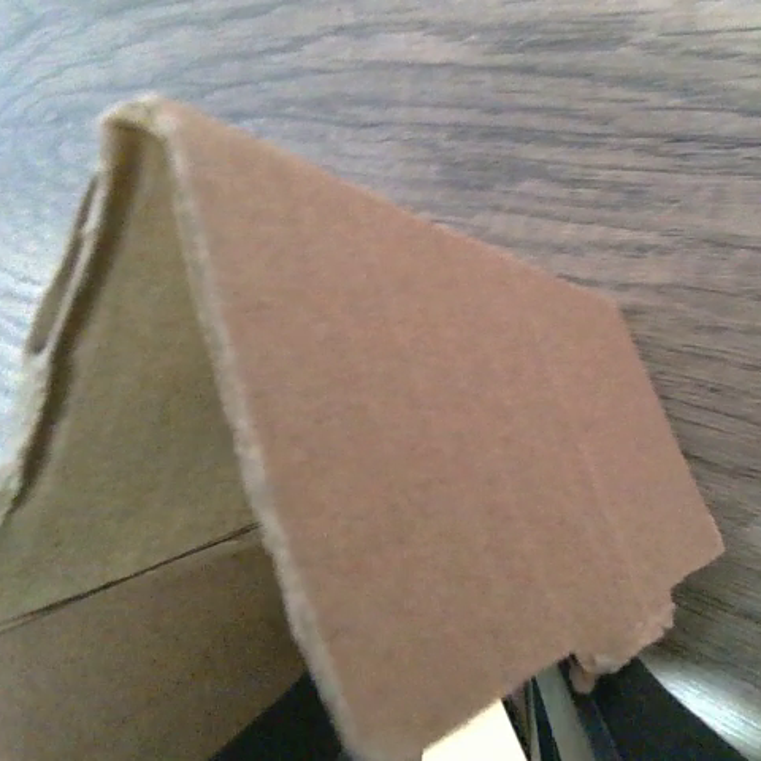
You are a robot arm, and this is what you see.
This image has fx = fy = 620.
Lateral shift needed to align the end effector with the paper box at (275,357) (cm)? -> left by 1.5 cm
